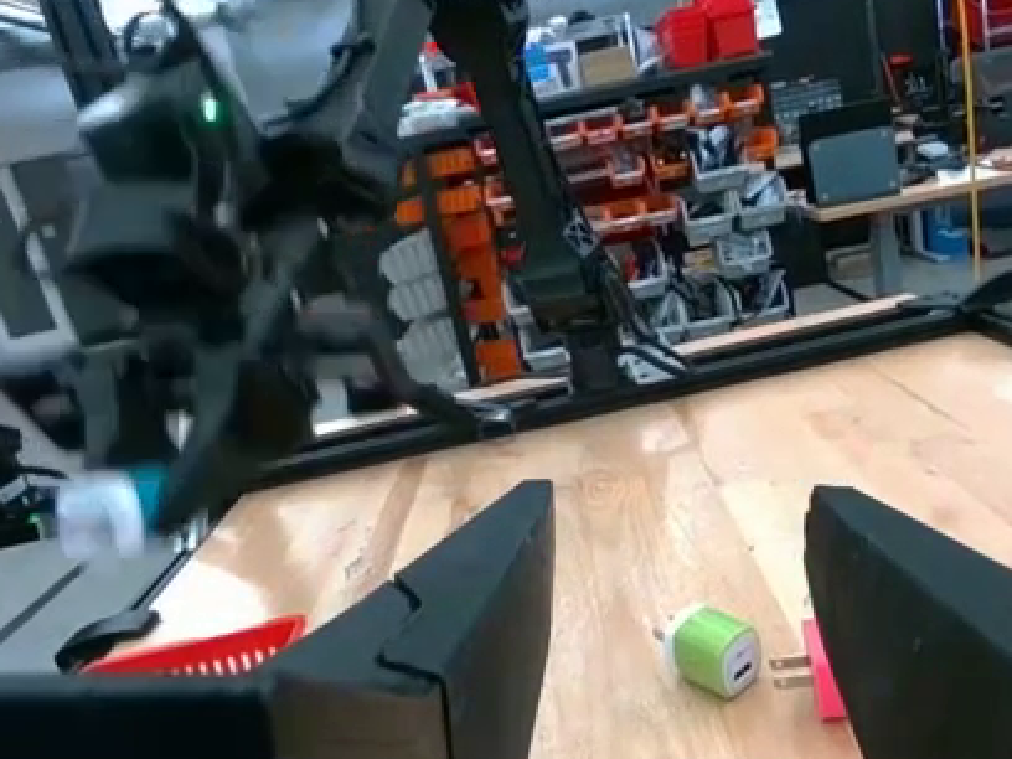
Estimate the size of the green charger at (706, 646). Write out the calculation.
Real size ≈ 4.5 cm
Endpoints: (665, 628), (757, 670)
Apparent size = √((757 - 665)² + (670 - 628)²) = 101 px
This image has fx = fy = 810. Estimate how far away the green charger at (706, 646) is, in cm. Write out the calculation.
Depth = focal length × real size / apparent size = 810 × 4.5 / 101 = 36.1 cm
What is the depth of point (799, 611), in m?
0.405
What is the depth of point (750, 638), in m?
0.359
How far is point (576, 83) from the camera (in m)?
2.461
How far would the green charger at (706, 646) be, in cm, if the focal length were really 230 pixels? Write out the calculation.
Depth = focal length × real size / apparent size = 230 × 4.5 / 101 = 10.2 cm
